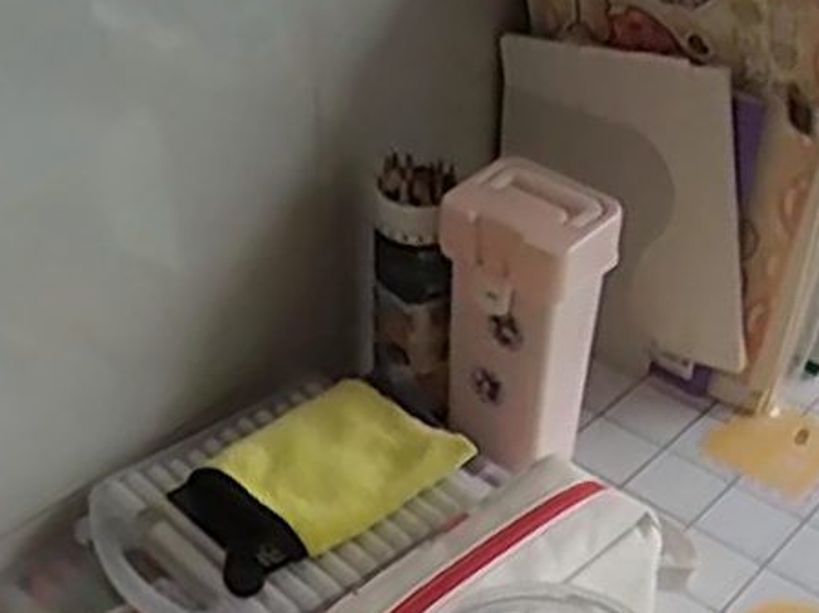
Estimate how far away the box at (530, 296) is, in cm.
69.5
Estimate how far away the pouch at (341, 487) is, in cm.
64.2
